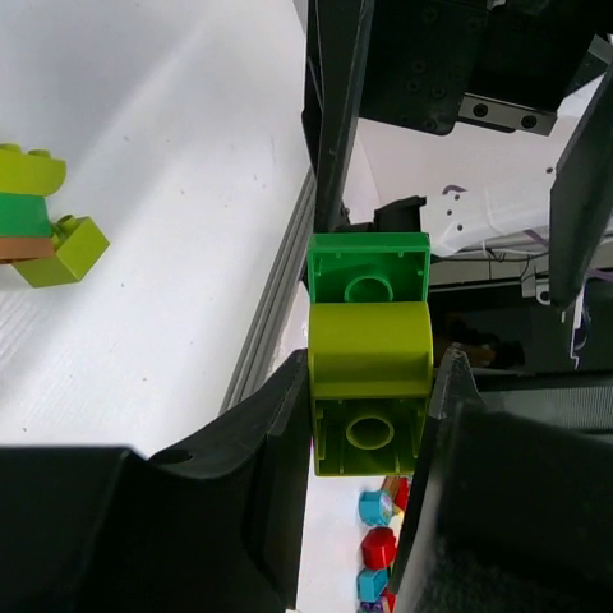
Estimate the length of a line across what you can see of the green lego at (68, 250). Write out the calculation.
Real size ≈ 4.4 cm
Opposite edges: (33, 285), (95, 225)
Size in the image = sqrt((95 - 33)^2 + (285 - 225)^2) = 86 px
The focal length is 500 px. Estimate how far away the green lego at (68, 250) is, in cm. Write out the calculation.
Distance = focal length * real size / size in the image = 500 * 4.4 / 86 = 25.6 cm
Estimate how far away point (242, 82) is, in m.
0.496
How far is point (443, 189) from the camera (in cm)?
90.7
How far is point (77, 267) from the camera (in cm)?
25.1
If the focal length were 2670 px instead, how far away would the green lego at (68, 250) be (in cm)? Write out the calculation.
Distance = focal length * real size / size in the image = 2670 * 4.4 / 86 = 136.6 cm
